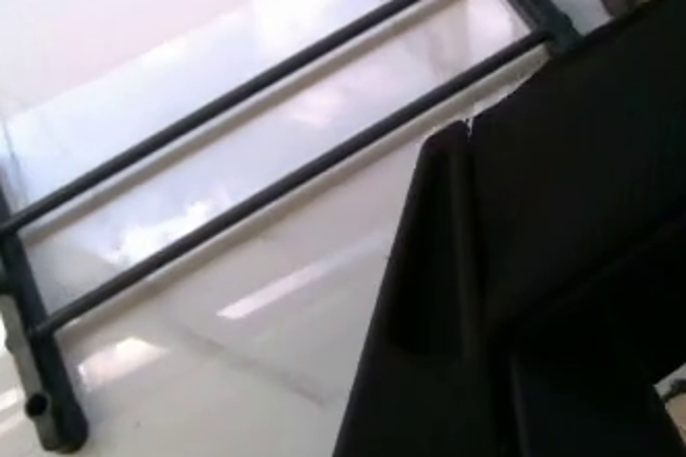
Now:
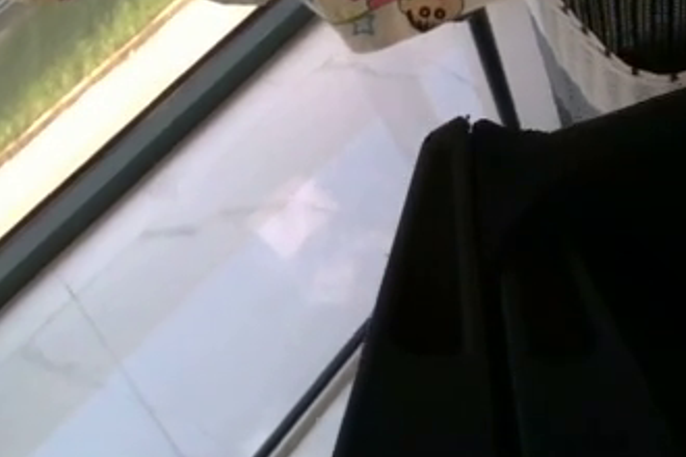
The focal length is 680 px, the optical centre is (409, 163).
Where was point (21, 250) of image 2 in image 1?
out of view
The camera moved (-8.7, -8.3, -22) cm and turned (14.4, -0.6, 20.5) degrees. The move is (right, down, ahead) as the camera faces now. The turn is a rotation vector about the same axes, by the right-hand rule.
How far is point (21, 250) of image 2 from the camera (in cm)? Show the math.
In image 1: out of view, so can't triangulate
Depth ≈ 131.1 cm
